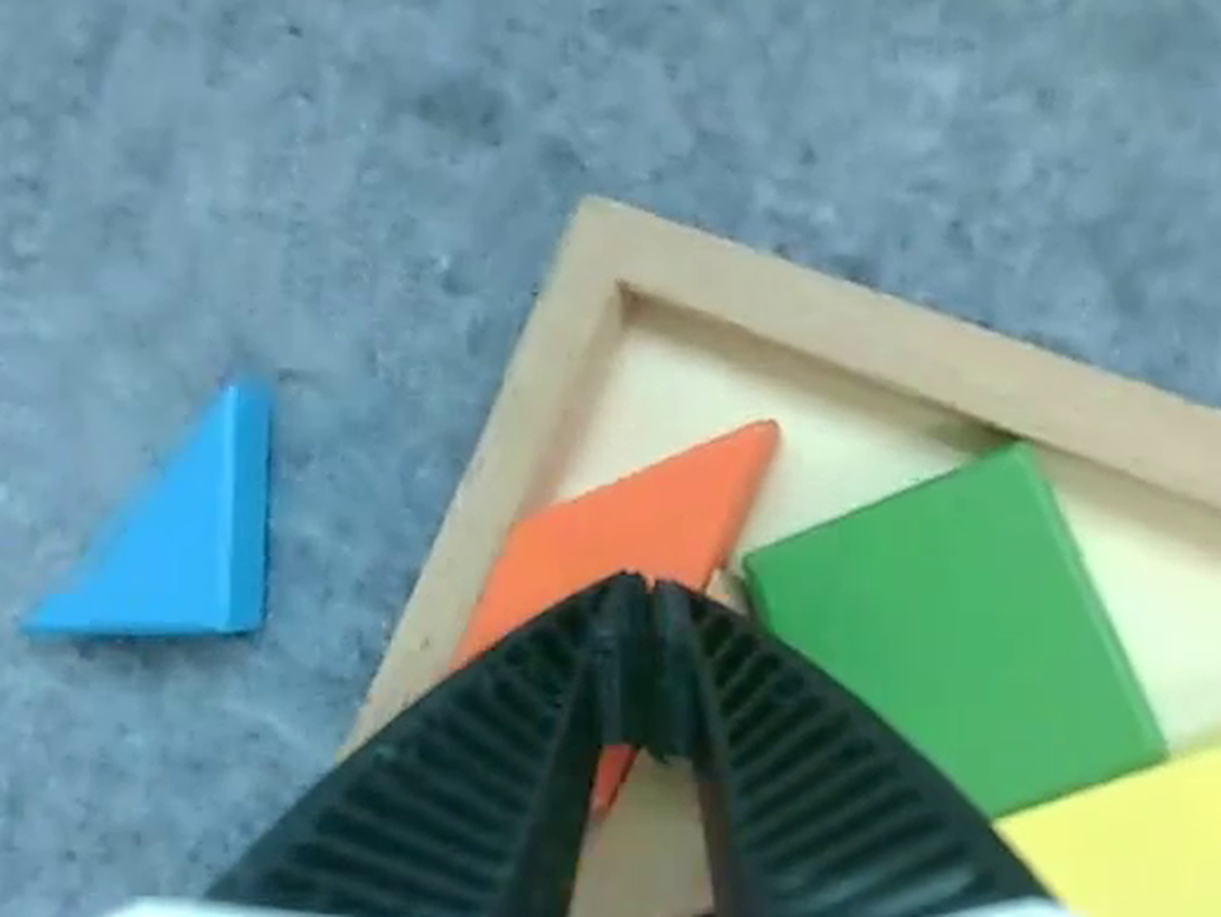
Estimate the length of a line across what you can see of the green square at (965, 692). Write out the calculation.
Actual size ≈ 3.4 cm
Opposite edges: (883, 501), (1016, 810)
Size in the image = √((1016 - 883)² + (810 - 501)²) = 336 px
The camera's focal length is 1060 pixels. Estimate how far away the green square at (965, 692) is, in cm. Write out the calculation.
Distance = focal length × actual size / size in the image = 1060 × 3.4 / 336 = 10.7 cm
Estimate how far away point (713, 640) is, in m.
0.11
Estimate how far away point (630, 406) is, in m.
0.14
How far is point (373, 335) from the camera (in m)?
0.15
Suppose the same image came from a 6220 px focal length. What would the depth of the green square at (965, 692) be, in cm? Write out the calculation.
Distance = focal length × actual size / size in the image = 6220 × 3.4 / 336 = 62.9 cm
